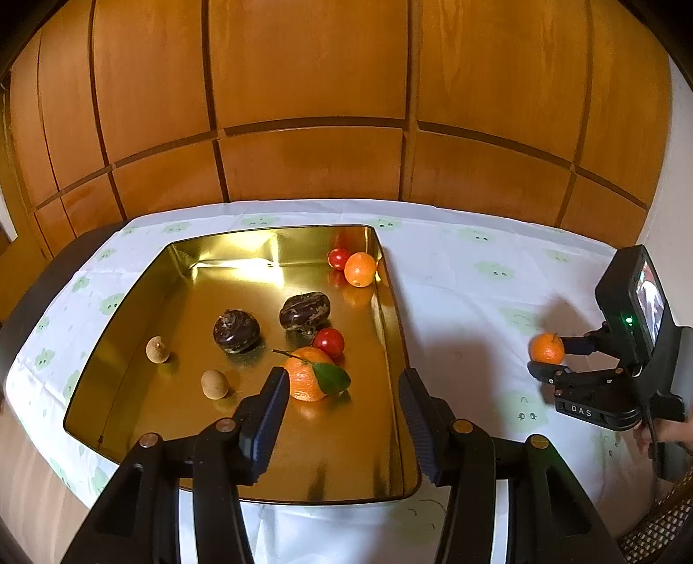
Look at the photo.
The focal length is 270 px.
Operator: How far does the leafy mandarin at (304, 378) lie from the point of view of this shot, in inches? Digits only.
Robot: 7.1
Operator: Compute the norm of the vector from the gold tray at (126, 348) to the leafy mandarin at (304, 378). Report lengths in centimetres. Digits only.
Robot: 20.9
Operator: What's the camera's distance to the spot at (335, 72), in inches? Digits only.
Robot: 14.6
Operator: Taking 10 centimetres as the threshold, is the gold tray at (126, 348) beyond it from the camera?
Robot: yes
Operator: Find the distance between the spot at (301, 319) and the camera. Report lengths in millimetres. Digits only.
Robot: 223
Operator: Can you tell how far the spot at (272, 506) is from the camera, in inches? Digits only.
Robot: 5.2
